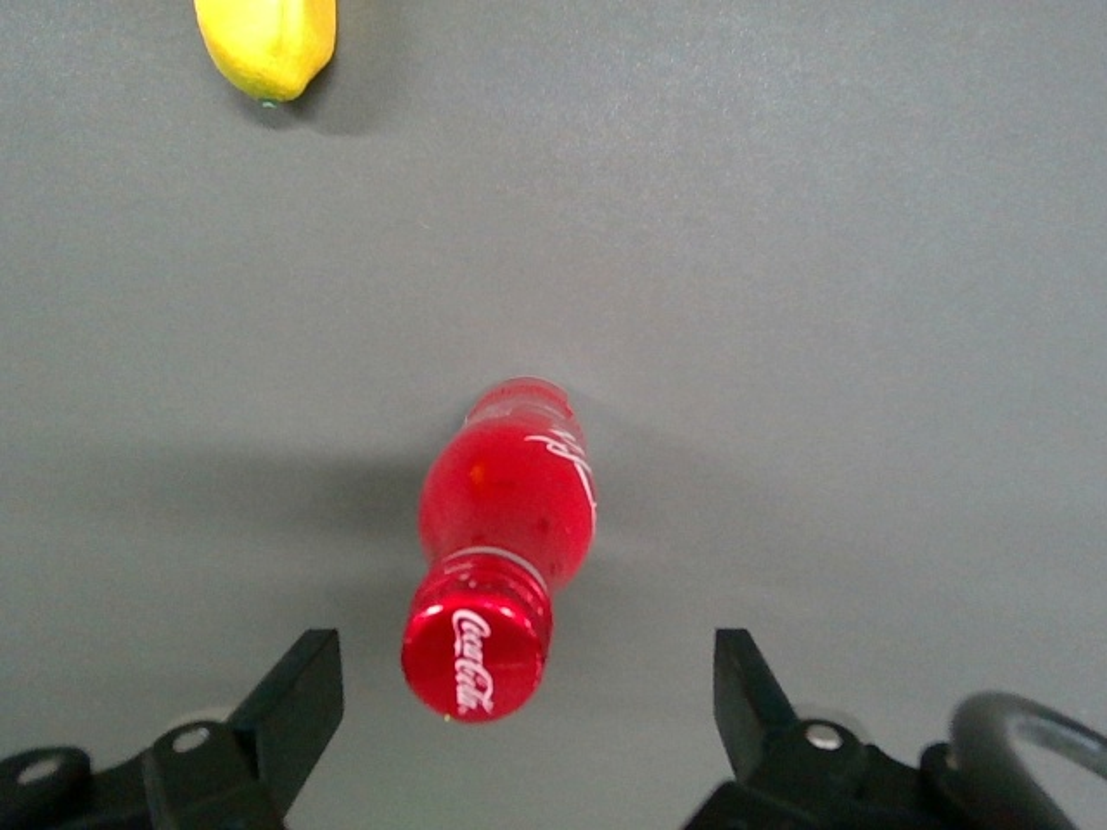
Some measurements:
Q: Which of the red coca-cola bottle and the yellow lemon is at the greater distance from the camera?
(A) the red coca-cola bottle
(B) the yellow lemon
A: (B)
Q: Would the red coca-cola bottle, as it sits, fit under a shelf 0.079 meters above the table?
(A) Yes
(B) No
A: (B)
